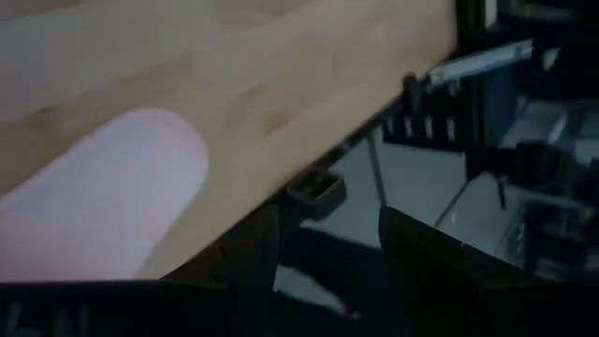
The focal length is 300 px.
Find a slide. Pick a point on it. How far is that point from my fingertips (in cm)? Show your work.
Where the fingertips would meet: at (329, 224), depth ≈ 11.0 cm
Slide: at (103, 206), depth ≈ 21.5 cm
Forward = object depth - fingertip depth = 21.5 - 11.0 = 10.5 cm
Right of the fingertips ≈ -15.2 cm
Down from the fingertips ≈ 0.6 cm
Straight-line distance = sqrt(forward^2 + right^2 + down^2) = sqrt(10.5^2 + (-15.2)^2 + 0.6^2) = 18.5 cm
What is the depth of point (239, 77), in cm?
26.4
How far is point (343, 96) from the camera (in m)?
0.355
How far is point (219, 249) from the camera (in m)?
0.070
